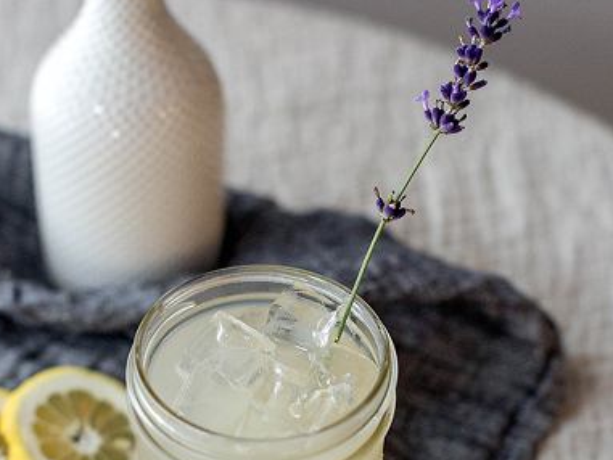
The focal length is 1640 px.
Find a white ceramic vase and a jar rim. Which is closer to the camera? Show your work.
White ceramic vase: at (127, 142), depth ≈ 63.7 cm
Jar rim: at (243, 444), depth ≈ 50.4 cm
Compare the depths: 50.4 < 63.7
Closer to the camera: jar rim
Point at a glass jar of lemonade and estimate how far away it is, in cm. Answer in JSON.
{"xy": [259, 455], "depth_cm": 50.7}
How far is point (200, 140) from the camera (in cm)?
65.1
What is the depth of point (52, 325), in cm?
65.8
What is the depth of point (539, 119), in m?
0.822
